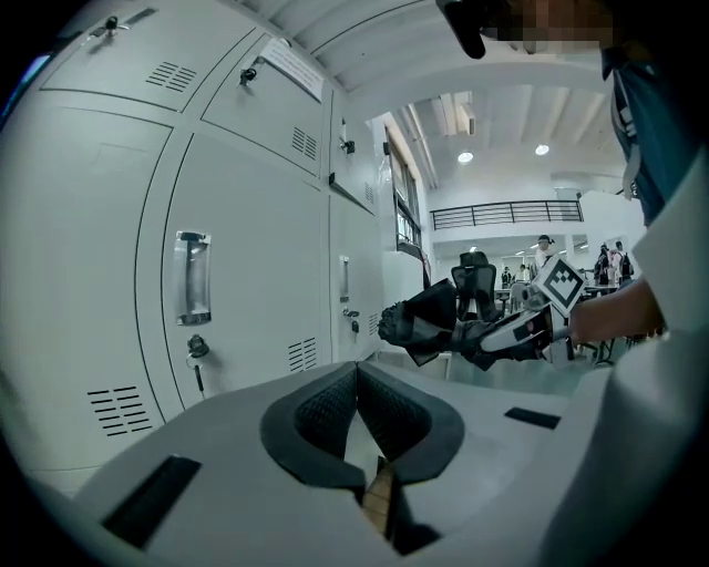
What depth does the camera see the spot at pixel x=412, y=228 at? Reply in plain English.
From the look of it, the spot at pixel x=412, y=228 is 188.9 inches from the camera.
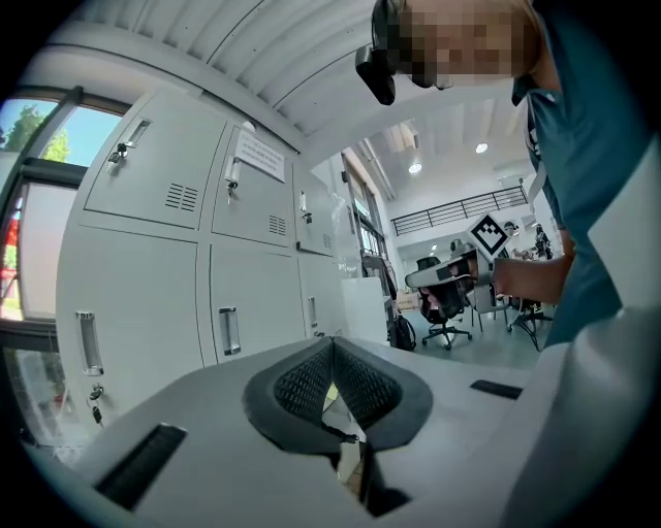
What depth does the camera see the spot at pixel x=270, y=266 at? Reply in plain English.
From the look of it, the spot at pixel x=270, y=266 is 18.0 inches from the camera.
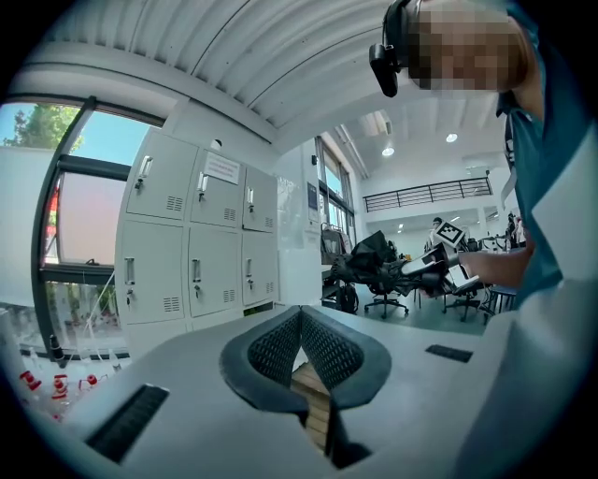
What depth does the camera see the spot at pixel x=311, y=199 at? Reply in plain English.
From the look of it, the spot at pixel x=311, y=199 is 98.1 inches from the camera.
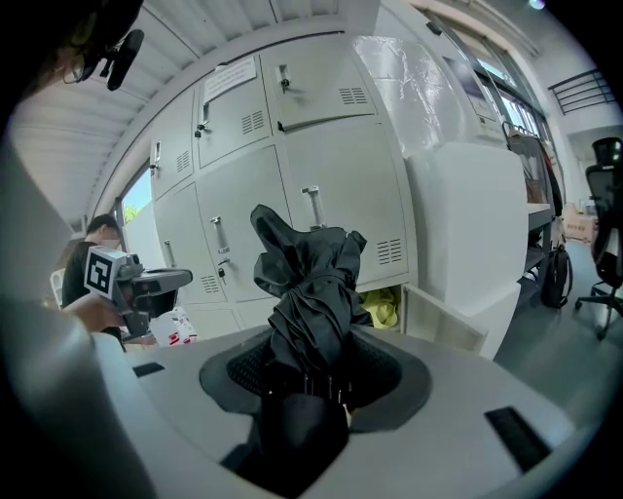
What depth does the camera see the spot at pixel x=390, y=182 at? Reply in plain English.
From the look of it, the spot at pixel x=390, y=182 is 13.2 inches from the camera.
